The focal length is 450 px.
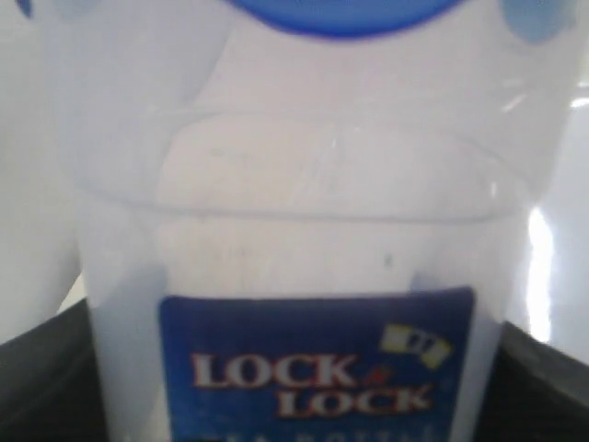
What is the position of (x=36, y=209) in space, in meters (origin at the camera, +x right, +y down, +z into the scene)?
(-0.206, 0.008, 0.368)

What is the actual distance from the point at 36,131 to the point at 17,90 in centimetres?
3.3

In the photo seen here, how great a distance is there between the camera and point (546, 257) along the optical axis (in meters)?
0.221

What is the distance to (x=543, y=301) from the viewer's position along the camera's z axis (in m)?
0.210

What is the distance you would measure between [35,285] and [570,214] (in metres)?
0.379

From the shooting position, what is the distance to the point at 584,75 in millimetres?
269

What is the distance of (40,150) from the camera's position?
14.52 inches

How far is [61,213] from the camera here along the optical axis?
1.266 feet

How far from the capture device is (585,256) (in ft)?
0.697

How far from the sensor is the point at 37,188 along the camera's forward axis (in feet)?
1.206

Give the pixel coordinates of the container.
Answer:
(304, 184)

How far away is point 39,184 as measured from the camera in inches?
14.52

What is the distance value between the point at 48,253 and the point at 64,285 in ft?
0.107

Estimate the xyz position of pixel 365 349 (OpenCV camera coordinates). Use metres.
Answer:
(0.012, 0.026, 0.078)

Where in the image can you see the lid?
(340, 17)
